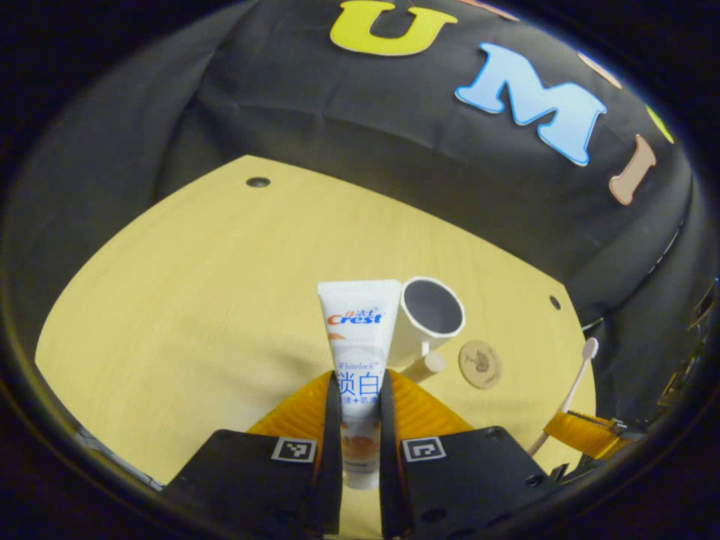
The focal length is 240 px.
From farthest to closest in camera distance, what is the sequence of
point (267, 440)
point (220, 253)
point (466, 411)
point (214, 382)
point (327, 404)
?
point (220, 253) > point (466, 411) > point (214, 382) > point (327, 404) > point (267, 440)

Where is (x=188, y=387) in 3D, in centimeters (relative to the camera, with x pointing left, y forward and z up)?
(19.5, 18.9, -14.9)

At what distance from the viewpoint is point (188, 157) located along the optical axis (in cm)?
66.6

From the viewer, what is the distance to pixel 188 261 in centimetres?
30.9

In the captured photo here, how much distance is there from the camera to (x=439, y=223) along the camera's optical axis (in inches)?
25.67

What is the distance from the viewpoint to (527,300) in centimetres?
53.6

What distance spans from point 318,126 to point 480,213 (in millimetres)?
555

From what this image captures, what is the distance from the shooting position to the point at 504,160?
487 mm

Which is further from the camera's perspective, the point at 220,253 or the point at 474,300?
the point at 474,300

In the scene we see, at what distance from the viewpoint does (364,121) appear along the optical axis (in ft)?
1.779

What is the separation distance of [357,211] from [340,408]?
0.504m

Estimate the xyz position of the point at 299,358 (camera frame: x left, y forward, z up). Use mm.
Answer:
(74, 269, -122)

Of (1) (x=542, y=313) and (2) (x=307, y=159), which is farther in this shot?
(2) (x=307, y=159)

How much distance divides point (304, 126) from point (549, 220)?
2.626 feet

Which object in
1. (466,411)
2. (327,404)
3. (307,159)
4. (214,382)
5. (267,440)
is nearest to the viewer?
(267,440)

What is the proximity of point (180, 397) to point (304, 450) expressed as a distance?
235 mm

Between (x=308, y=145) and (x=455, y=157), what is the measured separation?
0.426 meters

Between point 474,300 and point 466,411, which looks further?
point 474,300

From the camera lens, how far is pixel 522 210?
56.6 centimetres

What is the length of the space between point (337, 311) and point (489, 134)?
2.122 feet

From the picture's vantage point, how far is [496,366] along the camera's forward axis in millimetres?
348

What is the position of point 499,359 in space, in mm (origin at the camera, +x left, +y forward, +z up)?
(-258, 362, -186)

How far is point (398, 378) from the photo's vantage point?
12.7 centimetres
